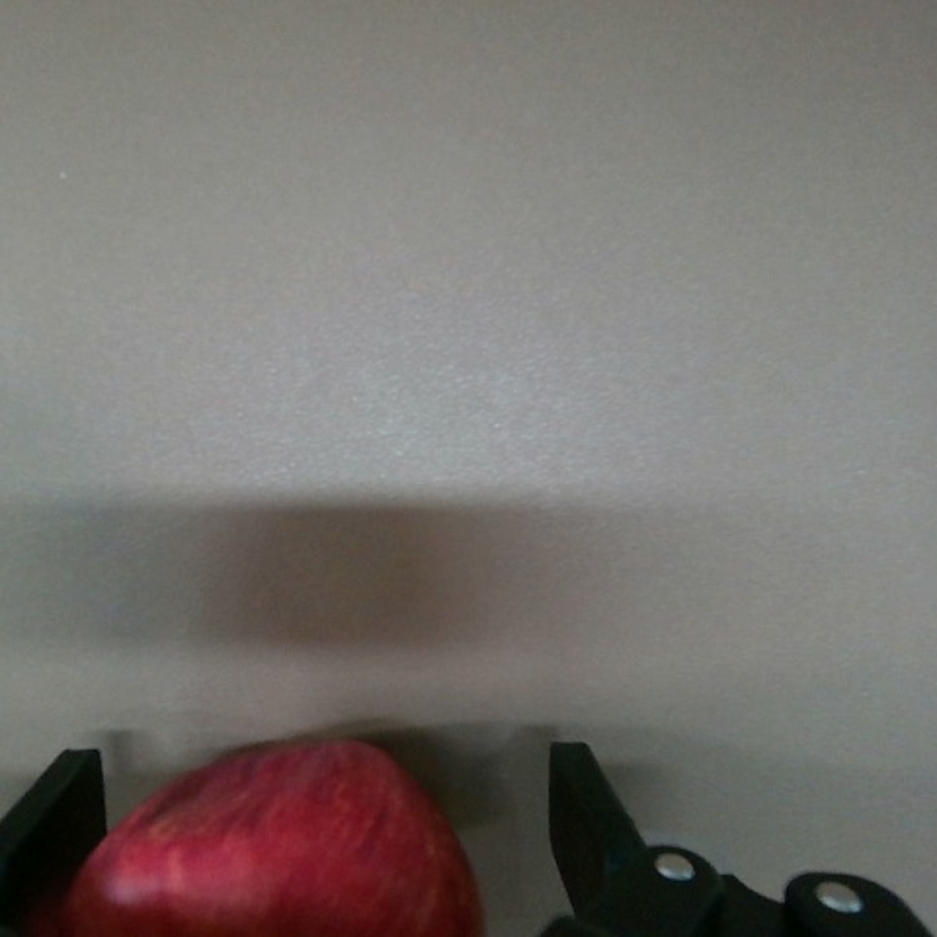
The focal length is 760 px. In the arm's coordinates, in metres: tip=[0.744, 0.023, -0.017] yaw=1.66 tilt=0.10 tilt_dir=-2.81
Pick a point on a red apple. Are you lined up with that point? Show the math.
Red apple: at (315, 838)
Where the gripper would land: (331, 763)
Gap right in the image ≈ 0.003 m
Gap up in the image ≈ 0.007 m, after correcting for the viewing angle (in raw pixels, the point is below the landing spot)
Image right, in the arm's axes = (cos(yaw), sin(yaw)) = (cos(1.66), sin(1.66)) = (-0.089, 0.996)
Image up, in the arm's axes = (-sin(yaw), cos(yaw)) = (-0.996, -0.089)
Move = gap right × image right + gap up × image up = 0.003 × (-0.089, 0.996) + 0.007 × (-0.996, -0.089) = (-0.007, 0.002) m
Goal = tip + move = (0.744, 0.023) + (-0.007, 0.002) = (0.737, 0.025) m
Distance to move = √((-0.007)² + 0.002²) = 0.007 m
Lined up (within 0.02 m)? 0.007 < 0.02, so yes
